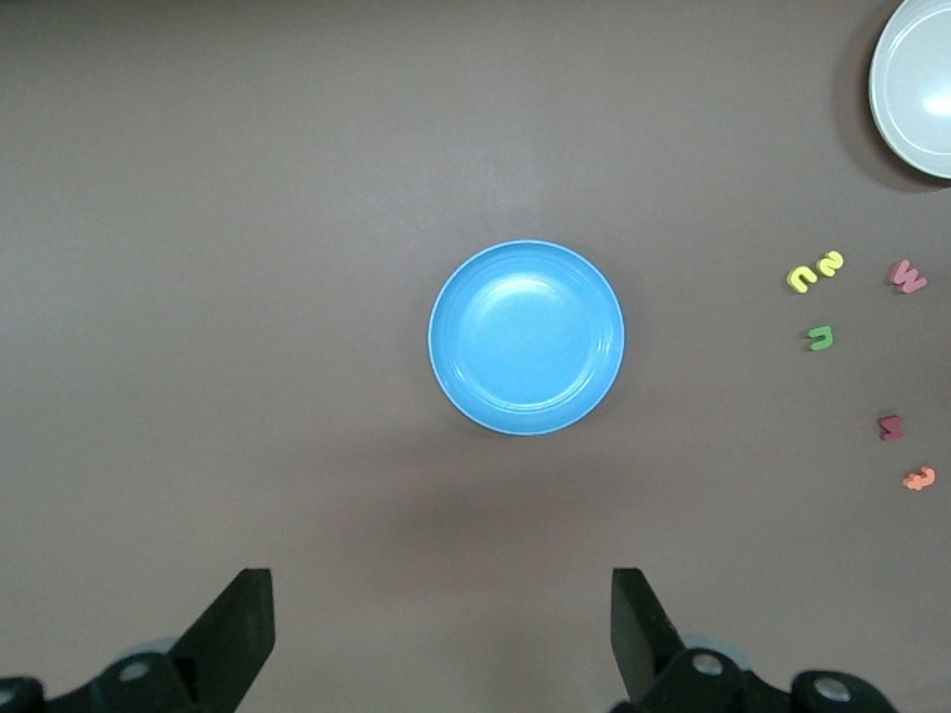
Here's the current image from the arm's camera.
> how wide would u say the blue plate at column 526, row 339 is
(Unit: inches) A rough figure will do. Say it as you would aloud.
Eight inches
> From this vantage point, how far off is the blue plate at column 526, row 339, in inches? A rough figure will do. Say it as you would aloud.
Twenty-four inches
